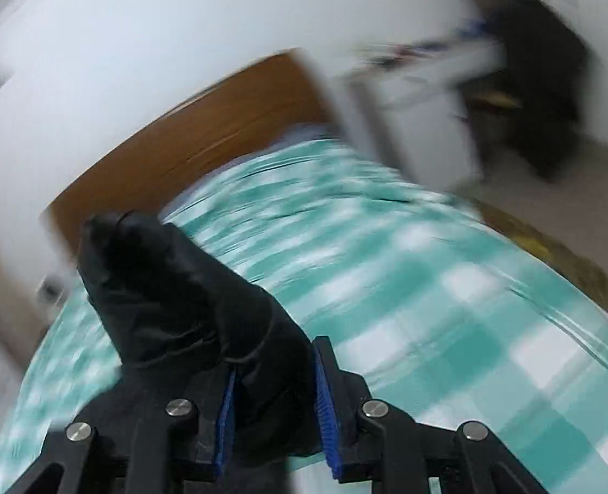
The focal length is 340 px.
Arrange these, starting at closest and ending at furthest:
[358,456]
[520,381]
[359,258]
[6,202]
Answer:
[358,456]
[520,381]
[359,258]
[6,202]

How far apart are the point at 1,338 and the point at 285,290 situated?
7.421ft

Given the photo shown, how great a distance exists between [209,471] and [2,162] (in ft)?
8.563

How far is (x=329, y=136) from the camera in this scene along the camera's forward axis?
1726 mm

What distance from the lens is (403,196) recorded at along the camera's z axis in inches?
33.78

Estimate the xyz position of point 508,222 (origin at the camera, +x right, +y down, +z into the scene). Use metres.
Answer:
(0.987, -0.120, 1.393)

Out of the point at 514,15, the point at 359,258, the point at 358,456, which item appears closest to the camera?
the point at 358,456

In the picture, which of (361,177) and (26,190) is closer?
(361,177)

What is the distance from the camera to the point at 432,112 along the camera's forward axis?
1564 millimetres

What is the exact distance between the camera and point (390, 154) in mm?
1729

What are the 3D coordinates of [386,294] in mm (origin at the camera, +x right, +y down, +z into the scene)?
(137, 78, 540)

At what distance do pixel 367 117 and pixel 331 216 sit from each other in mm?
1055

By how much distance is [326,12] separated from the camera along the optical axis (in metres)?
1.663

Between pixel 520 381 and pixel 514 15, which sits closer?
pixel 520 381

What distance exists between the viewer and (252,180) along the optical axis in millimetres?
1486

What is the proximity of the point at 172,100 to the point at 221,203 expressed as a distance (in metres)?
0.799

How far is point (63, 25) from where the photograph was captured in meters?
1.371

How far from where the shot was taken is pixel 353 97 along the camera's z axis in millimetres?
1777

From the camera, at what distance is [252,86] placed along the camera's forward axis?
1.695 metres

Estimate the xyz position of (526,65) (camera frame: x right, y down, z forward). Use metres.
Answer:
(1.082, -0.862, 1.159)

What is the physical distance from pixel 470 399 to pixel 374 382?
132mm

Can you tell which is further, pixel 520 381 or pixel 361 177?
pixel 361 177

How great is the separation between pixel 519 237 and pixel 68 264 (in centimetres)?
266.4
